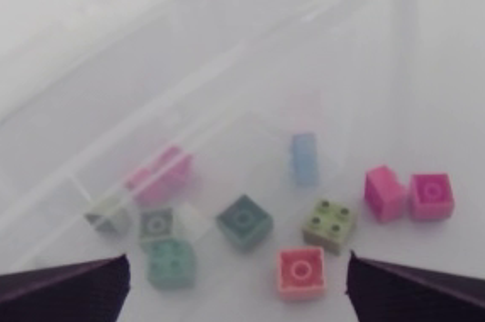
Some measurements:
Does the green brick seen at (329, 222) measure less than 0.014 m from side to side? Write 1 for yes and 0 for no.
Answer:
0
